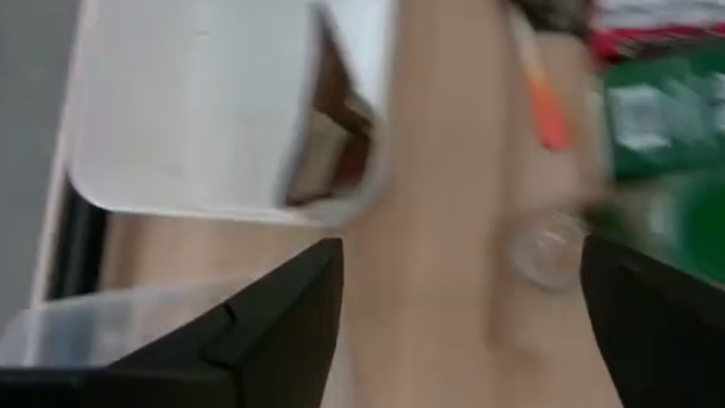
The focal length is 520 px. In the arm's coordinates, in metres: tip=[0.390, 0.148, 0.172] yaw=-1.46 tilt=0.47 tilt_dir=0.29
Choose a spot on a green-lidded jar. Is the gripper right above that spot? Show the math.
Green-lidded jar: pixel (724, 217)
Spot straight below the gripper: (467, 239)
Error right in the image ≈ 0.091 m
Error up in the image ≈ 0.010 m
Image right, in the arm's axes = (cos(yaw), sin(yaw)) = (cos(-1.46), sin(-1.46)) = (0.111, -0.994)
Image up, in the arm's axes = (-sin(yaw), cos(yaw)) = (0.994, 0.111)
Move = error right × image right + error up × image up = 0.091 × (0.111, -0.994) + 0.010 × (0.994, 0.111) = (0.020, -0.089) m
Target = tip + move = (0.390, 0.148) + (0.020, -0.089) = (0.410, 0.059) m
Distance to move = √(0.020² + (-0.089)²) = 0.091 m
Lined up (within 0.02 m)? 0.091 ≥ 0.02, so no
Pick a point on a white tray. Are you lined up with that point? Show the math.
White tray: pixel (207, 53)
Spot straight below the gripper: (467, 239)
Error right in the image ≈ -0.156 m
Error up in the image ≈ 0.113 m
Image right, in the arm's axes = (cos(yaw), sin(yaw)) = (cos(-1.46), sin(-1.46)) = (0.111, -0.994)
Image up, in the arm's axes = (-sin(yaw), cos(yaw)) = (0.994, 0.111)
Move = error right × image right + error up × image up = -0.156 × (0.111, -0.994) + 0.113 × (0.994, 0.111) = (0.095, 0.168) m
Target = tip + move = (0.390, 0.148) + (0.095, 0.168) = (0.485, 0.316) m
Distance to move = √(0.095² + 0.168²) = 0.193 m
Lined up (within 0.02 m)? 0.193 ≥ 0.02, so no
